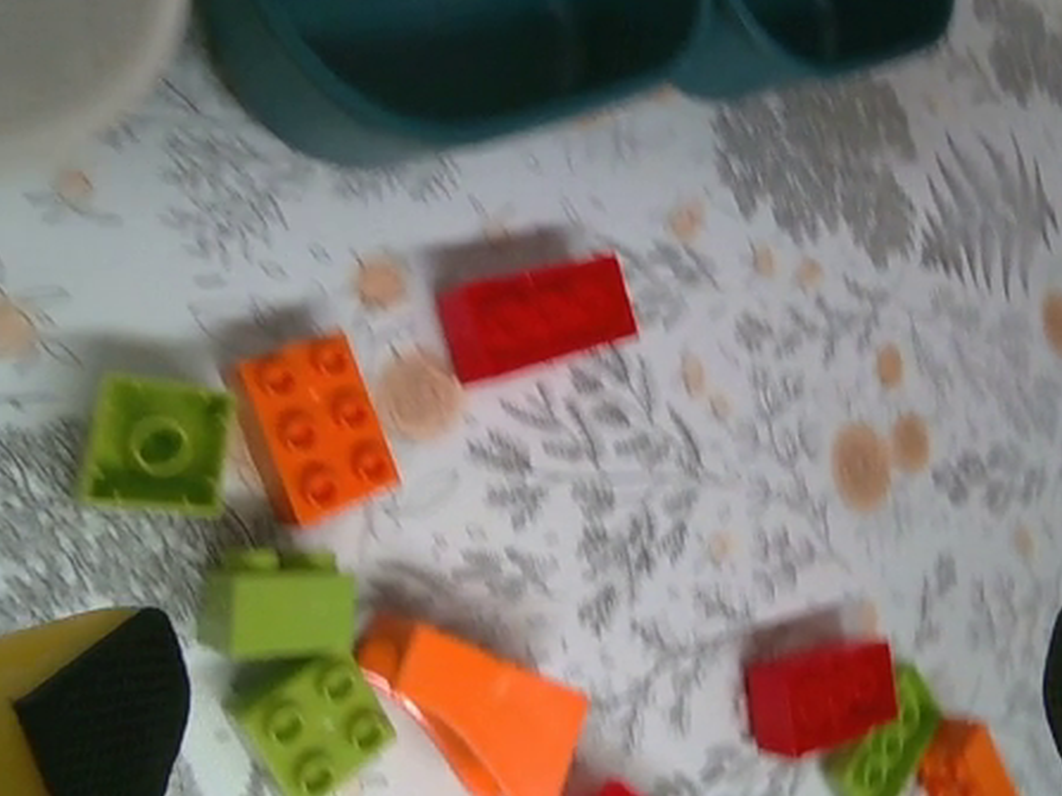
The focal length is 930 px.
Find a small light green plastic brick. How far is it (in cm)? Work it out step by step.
Position in the image: (155, 455)
Endpoints: (91, 439), (225, 454)
Apparent span = sqrt((225 - 91)**2 + (454 - 439)**2) = 135 px
Physical span ~ 3.1 cm
Distance from the camera = focal length * physical span / apparent span = 930 * 3.1 / 135 = 21.4 cm
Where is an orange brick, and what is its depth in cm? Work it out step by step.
Position in the image: (319, 450)
Endpoints: (281, 351), (343, 510)
Apparent span = sqrt((343 - 281)**2 + (510 - 351)**2) = 171 px
Physical span ~ 4.7 cm
Distance from the camera = focal length * physical span / apparent span = 930 * 4.7 / 171 = 25.6 cm
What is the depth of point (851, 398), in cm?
42.6
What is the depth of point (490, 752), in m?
0.26
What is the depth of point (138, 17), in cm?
20.8
